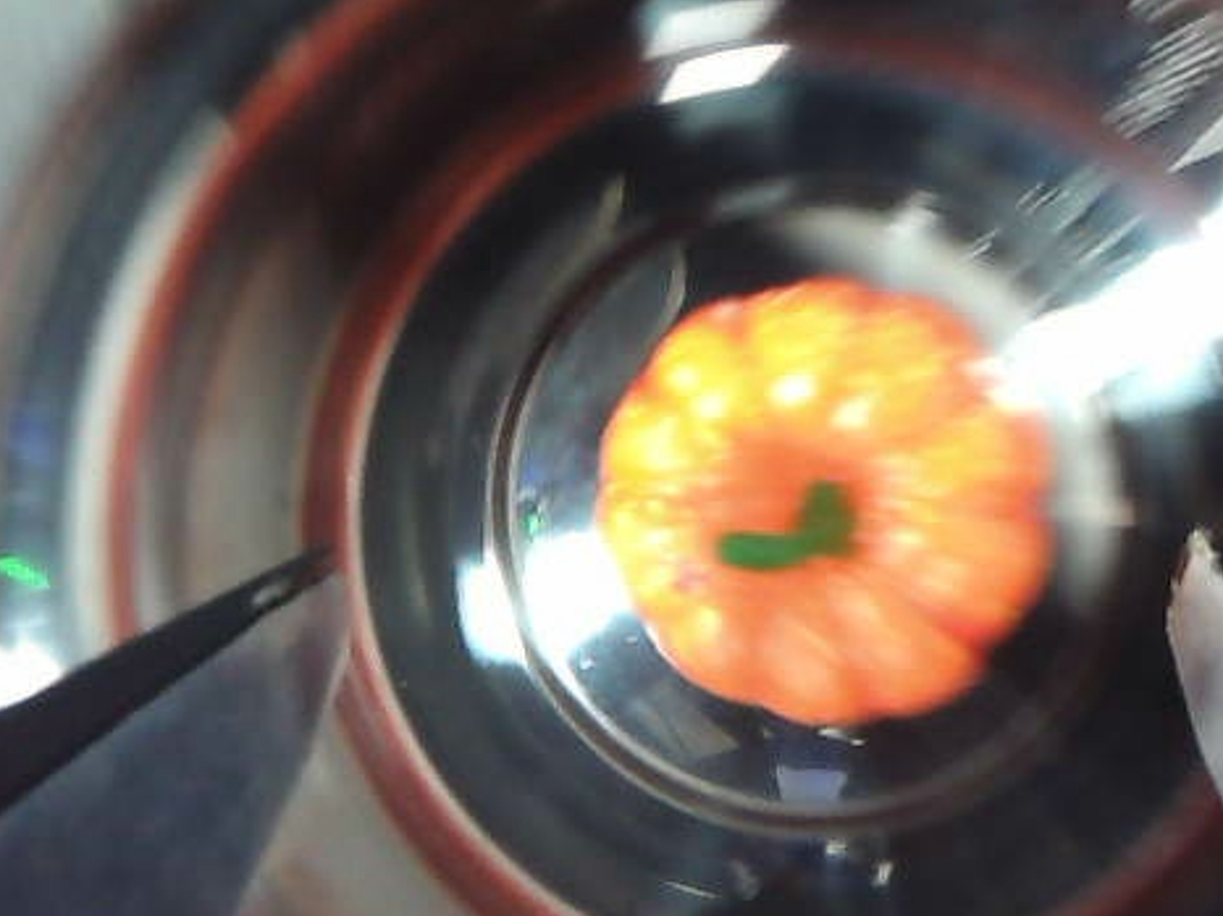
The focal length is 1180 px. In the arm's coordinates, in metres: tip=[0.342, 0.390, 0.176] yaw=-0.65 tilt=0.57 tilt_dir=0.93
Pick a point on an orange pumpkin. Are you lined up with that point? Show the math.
Orange pumpkin: pixel (822, 502)
Where the gripper would land: (762, 581)
Error right in the picture ≈ 0.010 m
Error up in the picture ≈ 0.012 m
Picture right, in the arm's axes = (cos(yaw), sin(yaw)) = (cos(-0.65), sin(-0.65)) = (0.796, -0.605)
Picture up, in the arm's axes = (-sin(yaw), cos(yaw)) = (0.605, 0.796)
Move = error right * picture right + error up * picture up = 0.010 * (0.796, -0.605) + 0.012 * (0.605, 0.796) = (0.015, 0.004) m
New position = tip + move = (0.342, 0.390) + (0.015, 0.004) = (0.357, 0.394) m
Length of the move = sqrt(0.015^2 + 0.004^2) = 0.016 m
Lined up (within 0.02 m)? 0.016 < 0.02, so yes
